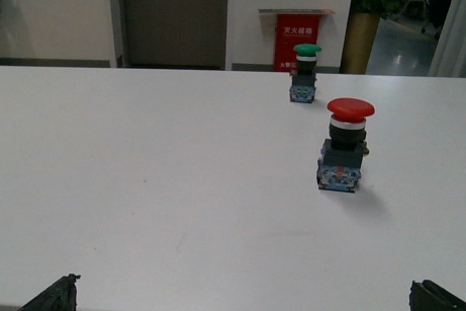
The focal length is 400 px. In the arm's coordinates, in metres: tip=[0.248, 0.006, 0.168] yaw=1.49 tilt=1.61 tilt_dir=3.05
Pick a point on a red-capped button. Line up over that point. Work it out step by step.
Red-capped button: pixel (346, 145)
Going straight down, the gripper lands: below the image
Gap right in the image ≈ 0.111 m
Gap up in the image ≈ 0.244 m
Image right, in the arm's axes = (cos(yaw), sin(yaw)) = (cos(1.49), sin(1.49)) = (0.081, 0.997)
Image up, in the arm's axes = (-sin(yaw), cos(yaw)) = (-0.997, 0.081)
Move = gap right × image right + gap up × image up = 0.111 × (0.081, 0.997) + 0.244 × (-0.997, 0.081) = (-0.234, 0.130) m
New position = tip + move = (0.248, 0.006) + (-0.234, 0.130) = (0.014, 0.136) m
Distance to move = √((-0.234)² + 0.130²) = 0.268 m
Lined up already (within 0.02 m)? 0.268 ≥ 0.02, so no
